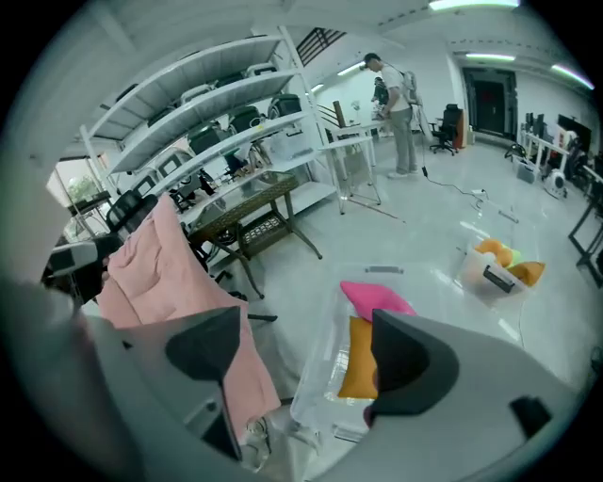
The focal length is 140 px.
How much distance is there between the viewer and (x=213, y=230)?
60.6cm

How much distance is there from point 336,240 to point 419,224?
0.740 meters

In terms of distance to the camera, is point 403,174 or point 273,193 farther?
point 403,174

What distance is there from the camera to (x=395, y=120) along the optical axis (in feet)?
4.166

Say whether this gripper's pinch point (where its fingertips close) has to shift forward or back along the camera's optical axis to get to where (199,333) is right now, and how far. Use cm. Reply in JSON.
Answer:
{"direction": "back", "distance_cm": 5.6}

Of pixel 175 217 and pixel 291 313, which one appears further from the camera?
pixel 291 313

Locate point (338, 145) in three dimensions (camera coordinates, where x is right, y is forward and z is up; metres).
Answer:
(0.274, 1.031, 0.784)

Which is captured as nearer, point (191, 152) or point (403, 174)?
point (191, 152)

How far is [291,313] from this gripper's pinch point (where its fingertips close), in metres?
0.851

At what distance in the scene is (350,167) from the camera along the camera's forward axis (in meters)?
2.292

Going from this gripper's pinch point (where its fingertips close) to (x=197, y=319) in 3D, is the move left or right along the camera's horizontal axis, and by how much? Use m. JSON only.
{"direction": "left", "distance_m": 0.047}

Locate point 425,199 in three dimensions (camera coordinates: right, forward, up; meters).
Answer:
(1.278, 1.220, 0.440)

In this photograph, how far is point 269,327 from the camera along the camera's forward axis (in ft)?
2.667

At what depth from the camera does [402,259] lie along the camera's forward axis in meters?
0.861

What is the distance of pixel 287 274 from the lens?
3.613ft

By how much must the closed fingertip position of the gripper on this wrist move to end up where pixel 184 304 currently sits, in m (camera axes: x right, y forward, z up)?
(-0.310, 0.180, -0.116)

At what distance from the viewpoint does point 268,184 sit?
2.330ft

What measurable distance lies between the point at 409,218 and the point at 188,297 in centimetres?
152.1

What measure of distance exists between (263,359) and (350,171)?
8.885 ft

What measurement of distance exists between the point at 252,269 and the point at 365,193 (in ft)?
5.149

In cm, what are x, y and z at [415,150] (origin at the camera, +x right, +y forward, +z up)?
(256.6, 247.4, 209.9)

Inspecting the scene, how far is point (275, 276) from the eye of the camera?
3.689ft

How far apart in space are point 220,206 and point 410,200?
1.720 metres

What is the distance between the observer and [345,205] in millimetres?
1586

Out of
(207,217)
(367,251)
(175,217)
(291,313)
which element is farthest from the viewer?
(367,251)

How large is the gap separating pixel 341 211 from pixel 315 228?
1.121 feet

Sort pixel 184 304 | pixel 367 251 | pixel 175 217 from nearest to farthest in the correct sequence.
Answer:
pixel 184 304, pixel 175 217, pixel 367 251
